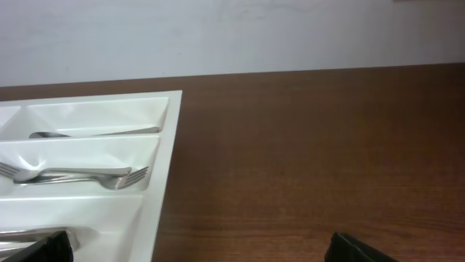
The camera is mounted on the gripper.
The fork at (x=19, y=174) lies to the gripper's left.
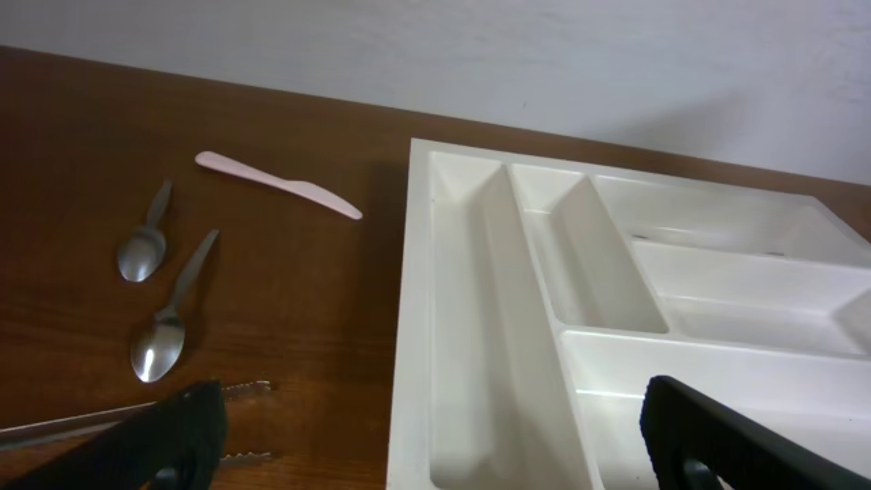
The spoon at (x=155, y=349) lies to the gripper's left.
